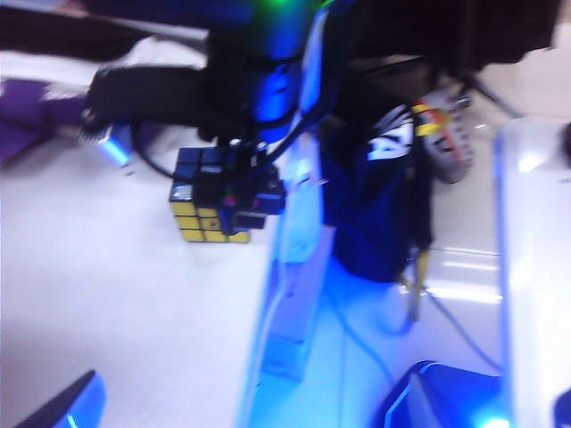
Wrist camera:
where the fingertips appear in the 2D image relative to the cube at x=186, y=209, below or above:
Below.
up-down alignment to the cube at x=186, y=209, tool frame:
Down 6.8 centimetres.
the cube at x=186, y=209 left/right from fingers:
Left 7.4 centimetres.
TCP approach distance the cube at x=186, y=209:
20.9 centimetres.
